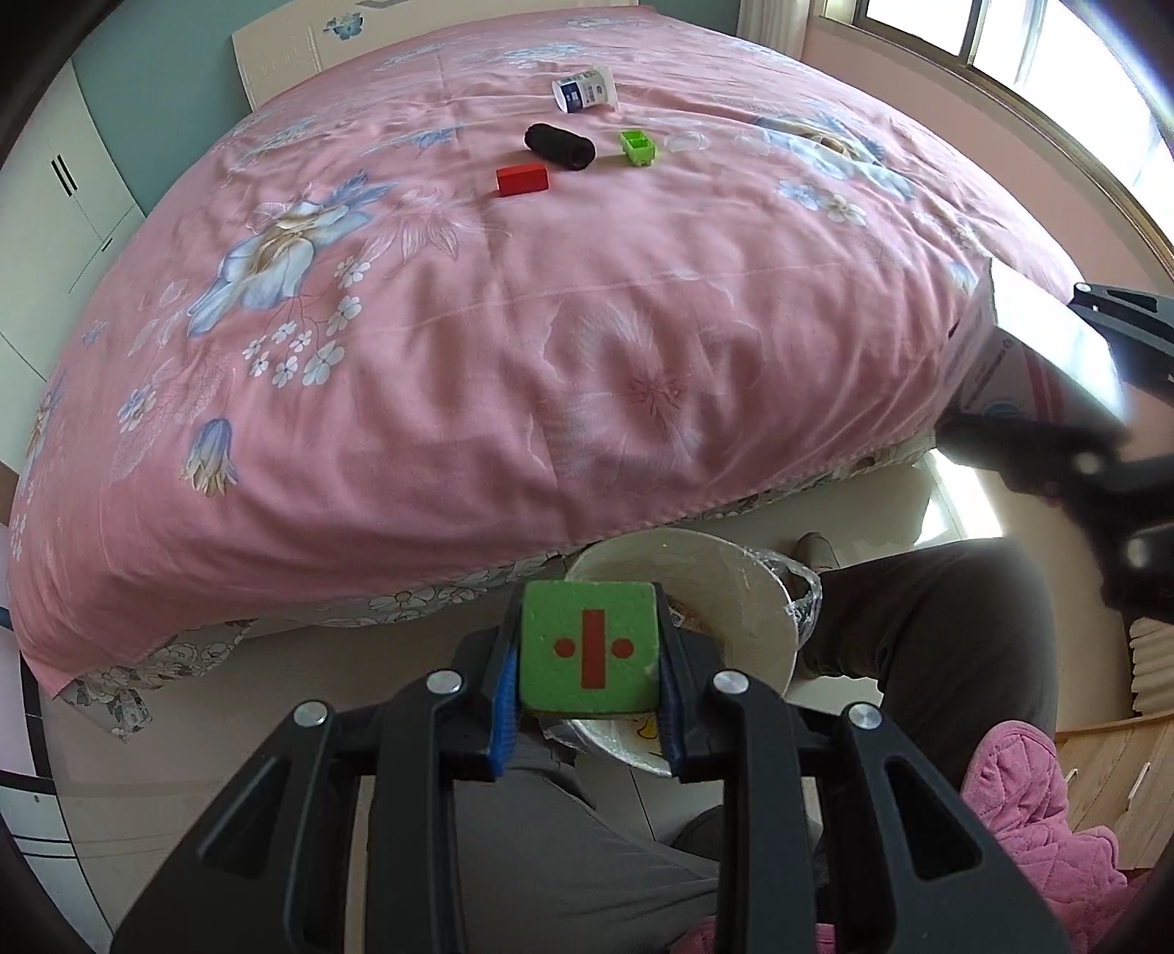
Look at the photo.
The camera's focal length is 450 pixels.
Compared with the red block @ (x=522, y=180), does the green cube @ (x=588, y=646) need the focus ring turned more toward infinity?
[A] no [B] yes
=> A
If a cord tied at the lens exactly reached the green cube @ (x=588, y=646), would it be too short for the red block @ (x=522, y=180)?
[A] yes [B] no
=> A
